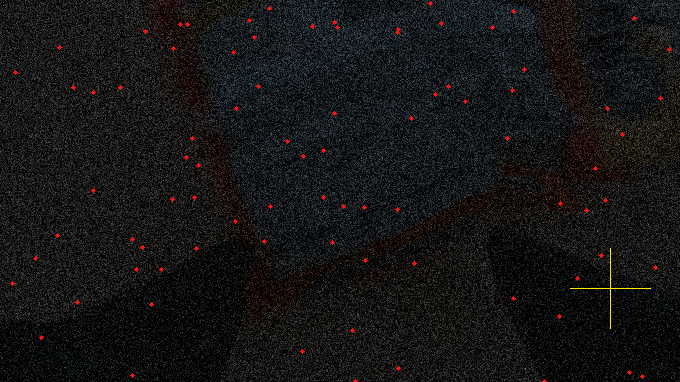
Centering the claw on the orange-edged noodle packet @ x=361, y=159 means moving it 0.2 in left and 1.2 in up.
